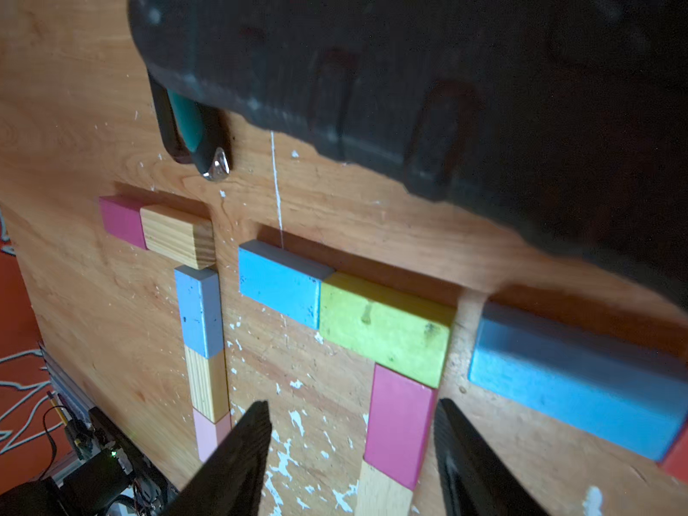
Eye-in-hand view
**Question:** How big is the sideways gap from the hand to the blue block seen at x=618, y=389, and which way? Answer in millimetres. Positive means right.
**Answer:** +84

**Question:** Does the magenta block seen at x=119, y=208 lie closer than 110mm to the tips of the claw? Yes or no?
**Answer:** No.

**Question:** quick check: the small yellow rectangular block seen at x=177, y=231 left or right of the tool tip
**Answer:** left

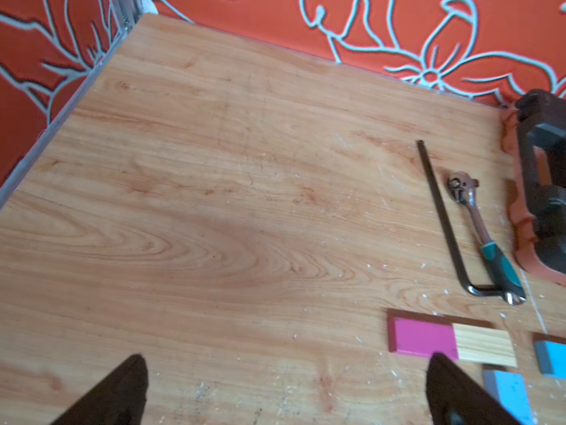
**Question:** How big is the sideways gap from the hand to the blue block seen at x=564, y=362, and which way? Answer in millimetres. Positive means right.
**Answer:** +270

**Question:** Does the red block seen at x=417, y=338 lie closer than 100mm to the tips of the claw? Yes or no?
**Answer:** No.

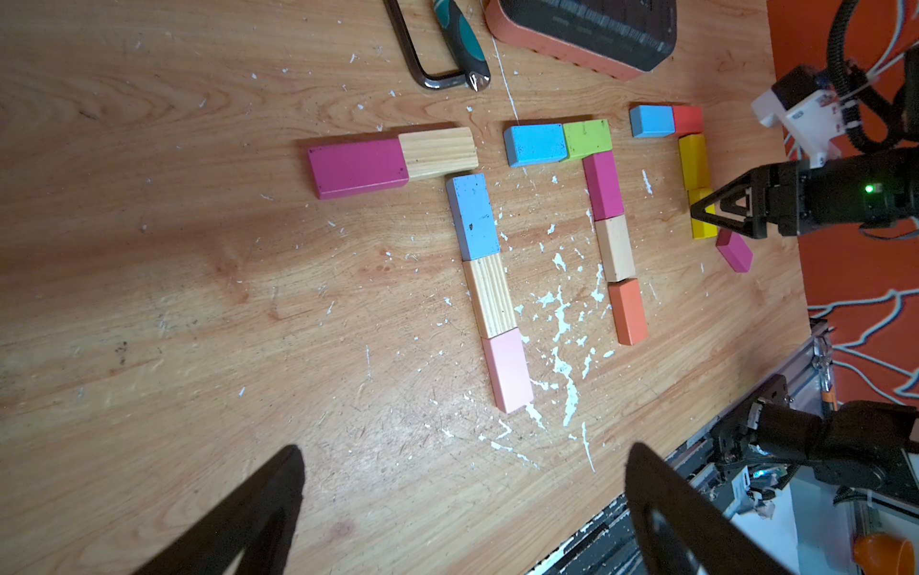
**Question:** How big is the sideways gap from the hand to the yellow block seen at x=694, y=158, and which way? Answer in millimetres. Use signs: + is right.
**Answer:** +279

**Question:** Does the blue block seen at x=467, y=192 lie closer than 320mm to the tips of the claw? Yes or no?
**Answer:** Yes.

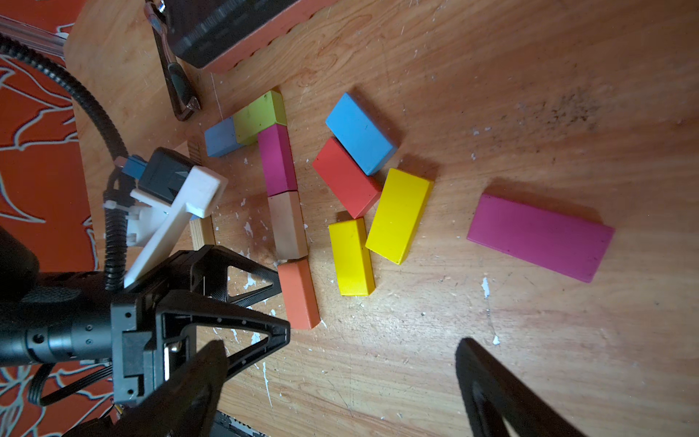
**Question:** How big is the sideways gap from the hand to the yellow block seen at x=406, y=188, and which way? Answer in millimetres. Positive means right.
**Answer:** +43

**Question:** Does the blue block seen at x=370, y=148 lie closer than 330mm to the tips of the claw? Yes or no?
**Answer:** Yes.

